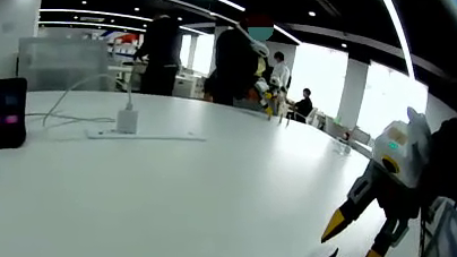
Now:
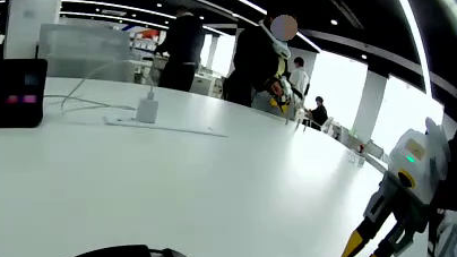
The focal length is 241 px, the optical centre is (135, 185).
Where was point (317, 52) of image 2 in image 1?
[297, 45]
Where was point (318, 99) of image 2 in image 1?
[305, 90]
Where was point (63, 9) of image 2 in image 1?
[42, 19]
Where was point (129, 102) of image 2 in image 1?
[110, 113]
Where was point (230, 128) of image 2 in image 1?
[212, 131]
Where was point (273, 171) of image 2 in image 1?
[255, 171]
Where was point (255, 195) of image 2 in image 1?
[236, 198]
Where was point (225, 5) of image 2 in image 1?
[202, 4]
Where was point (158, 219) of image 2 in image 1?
[142, 231]
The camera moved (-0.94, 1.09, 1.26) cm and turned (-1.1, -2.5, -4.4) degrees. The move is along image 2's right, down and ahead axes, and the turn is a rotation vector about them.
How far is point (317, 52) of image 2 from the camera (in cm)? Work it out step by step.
Match in image 1: (297, 45)
Lens distortion: too large to triangulate
Depth ≈ 412.9 cm
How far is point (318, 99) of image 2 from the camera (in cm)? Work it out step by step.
Match in image 1: (305, 90)
Lens distortion: too large to triangulate
Depth ≈ 393.1 cm
